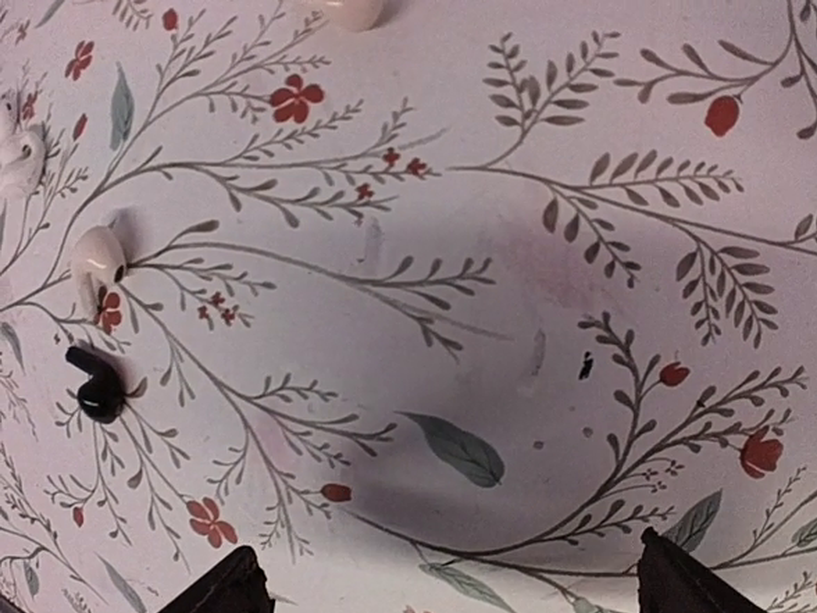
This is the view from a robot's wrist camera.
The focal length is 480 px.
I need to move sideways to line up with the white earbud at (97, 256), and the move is 10.1 centimeters to the left.
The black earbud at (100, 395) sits 11.3 centimeters from the gripper's fingertips.
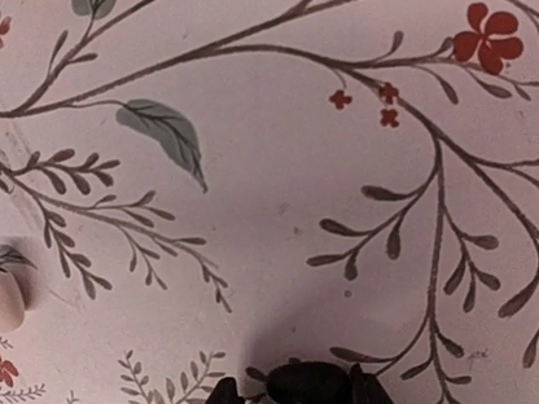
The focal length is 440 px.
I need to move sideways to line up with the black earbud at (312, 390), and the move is 0.4 centimeters to the right.
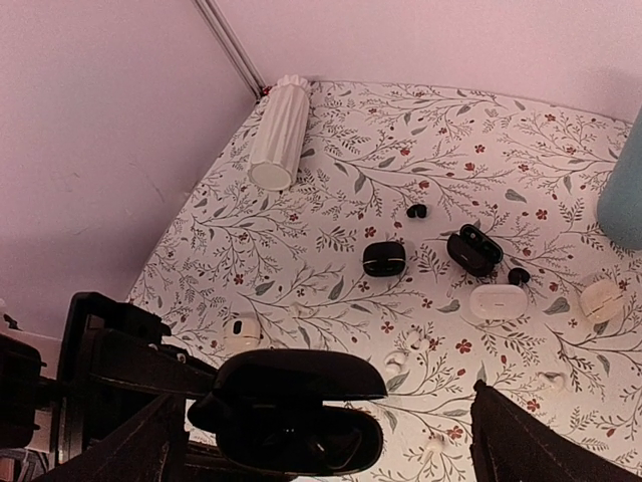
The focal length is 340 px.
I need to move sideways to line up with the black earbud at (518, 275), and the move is 22.7 centimeters to the right.
